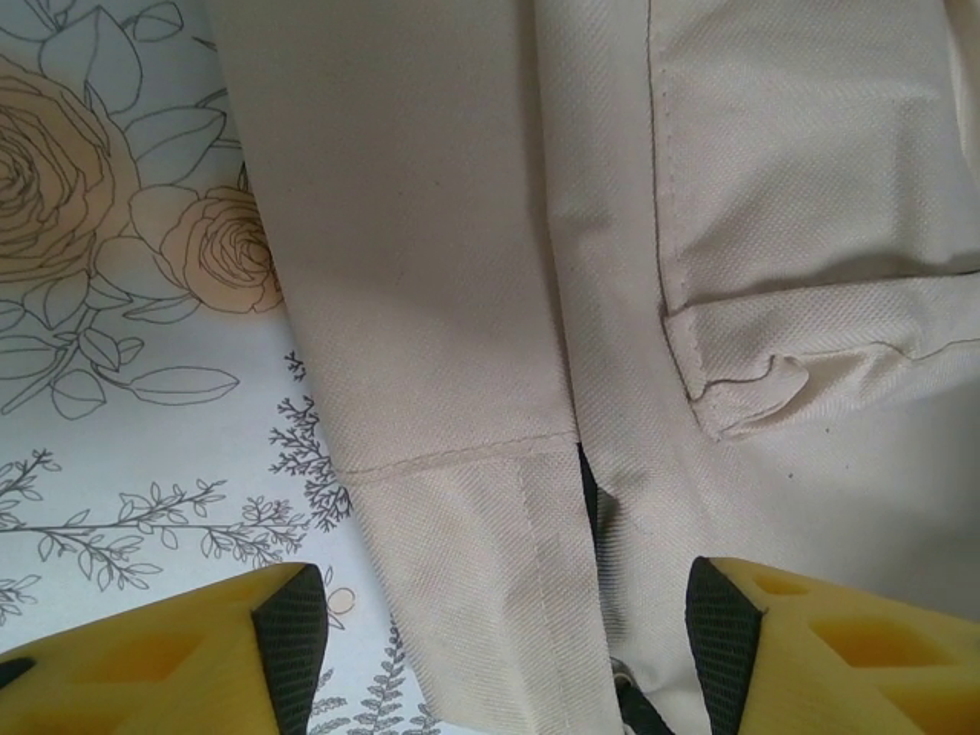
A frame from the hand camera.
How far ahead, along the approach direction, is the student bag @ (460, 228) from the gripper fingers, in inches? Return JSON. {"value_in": 1.9}
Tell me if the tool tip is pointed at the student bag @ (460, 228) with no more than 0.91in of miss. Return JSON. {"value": false}
